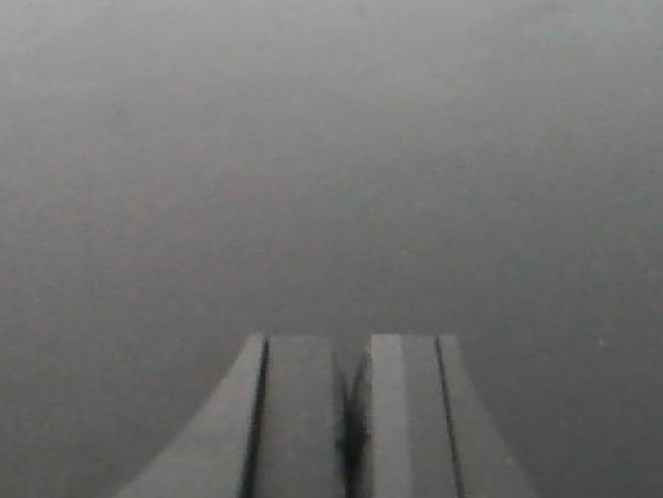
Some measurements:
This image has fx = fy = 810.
Of pixel (243,459) and pixel (46,488), which has the smaller depth?
pixel (243,459)
Is pixel (239,423) less than 5 centimeters out from the lens? Reply YES or NO.
NO
When you look at this photo, can you tell me which of the two, pixel (74,133) or pixel (593,380), is positioned farther away from the camera that took it?
pixel (74,133)
How much distance separates the camera from pixel (154,110)?
46.5 centimeters
Give me the range from the camera to pixel (508,126).
41.8 centimeters
Length of the straight line joining pixel (508,126) and pixel (46,488)?
27.5 centimeters
